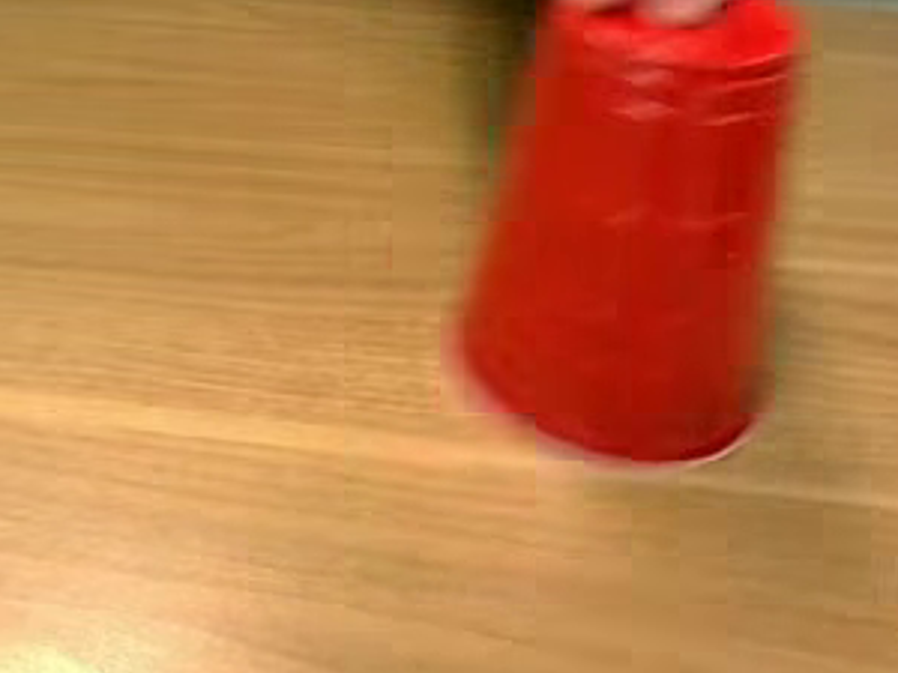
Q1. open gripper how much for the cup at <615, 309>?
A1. 7 centimetres

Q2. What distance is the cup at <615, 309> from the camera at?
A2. 30 centimetres

